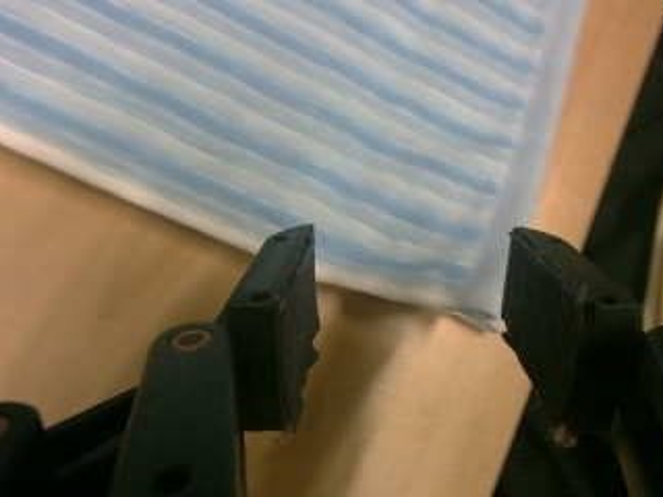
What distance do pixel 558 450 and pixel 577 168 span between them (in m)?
0.109

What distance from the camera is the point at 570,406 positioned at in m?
0.073

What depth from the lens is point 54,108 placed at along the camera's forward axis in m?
0.137

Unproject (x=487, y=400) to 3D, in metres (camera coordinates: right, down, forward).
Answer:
(0.051, 0.049, 0.141)

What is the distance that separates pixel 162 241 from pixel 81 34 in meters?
0.068

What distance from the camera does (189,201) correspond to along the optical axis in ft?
0.448

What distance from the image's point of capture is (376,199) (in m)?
0.148

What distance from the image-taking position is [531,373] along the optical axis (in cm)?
8.7

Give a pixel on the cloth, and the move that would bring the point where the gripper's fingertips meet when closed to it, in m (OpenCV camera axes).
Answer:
[295,135], offset (-0.031, -0.044, 0.034)

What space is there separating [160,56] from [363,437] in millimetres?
132

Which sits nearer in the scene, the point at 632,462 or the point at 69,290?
the point at 632,462

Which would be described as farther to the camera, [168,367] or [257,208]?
[257,208]

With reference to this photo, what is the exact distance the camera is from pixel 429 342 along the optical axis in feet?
0.466

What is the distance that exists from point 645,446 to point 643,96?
0.718ft

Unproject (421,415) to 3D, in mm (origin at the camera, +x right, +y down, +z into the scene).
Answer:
(28, 52, 137)

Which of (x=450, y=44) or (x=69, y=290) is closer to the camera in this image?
(x=69, y=290)

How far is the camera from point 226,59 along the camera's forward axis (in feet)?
0.483

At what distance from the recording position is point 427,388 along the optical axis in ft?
0.455
